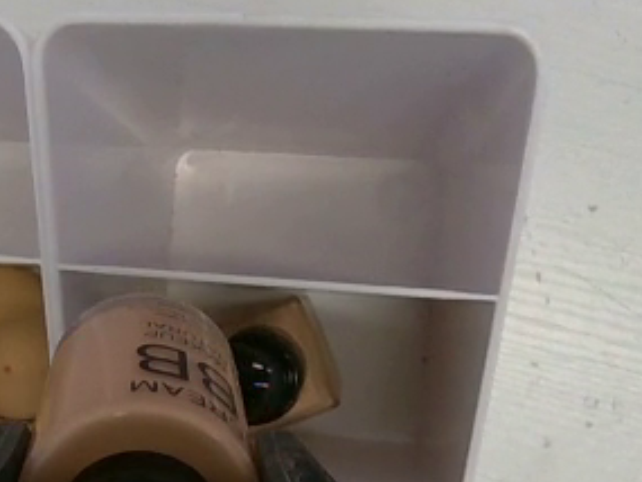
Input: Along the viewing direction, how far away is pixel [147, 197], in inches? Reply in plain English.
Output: 10.5 in from the camera.
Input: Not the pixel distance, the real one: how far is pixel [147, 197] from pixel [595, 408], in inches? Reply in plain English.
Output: About 6.1 in, straight-line.
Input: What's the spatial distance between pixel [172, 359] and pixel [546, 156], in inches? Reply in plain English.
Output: Somewhere around 7.5 in.
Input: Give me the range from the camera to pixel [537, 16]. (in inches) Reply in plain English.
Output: Around 11.9 in.
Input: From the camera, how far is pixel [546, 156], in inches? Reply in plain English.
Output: Pixel [546, 156] sits about 11.8 in away.
